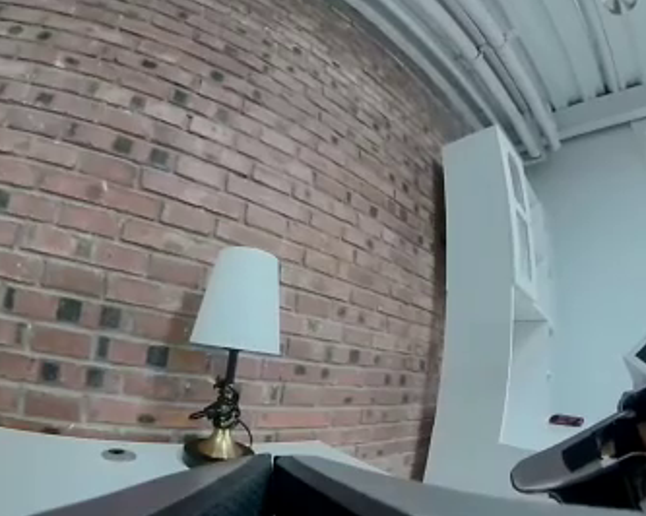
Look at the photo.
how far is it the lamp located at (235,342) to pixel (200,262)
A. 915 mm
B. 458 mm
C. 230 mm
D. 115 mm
C

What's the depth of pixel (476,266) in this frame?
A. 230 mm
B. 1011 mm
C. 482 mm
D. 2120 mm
B

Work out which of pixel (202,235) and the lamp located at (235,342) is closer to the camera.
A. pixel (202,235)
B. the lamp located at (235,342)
B

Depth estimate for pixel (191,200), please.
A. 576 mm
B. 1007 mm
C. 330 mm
A

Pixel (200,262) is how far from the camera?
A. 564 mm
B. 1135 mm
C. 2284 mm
A

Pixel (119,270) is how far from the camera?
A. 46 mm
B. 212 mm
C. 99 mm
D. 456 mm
D

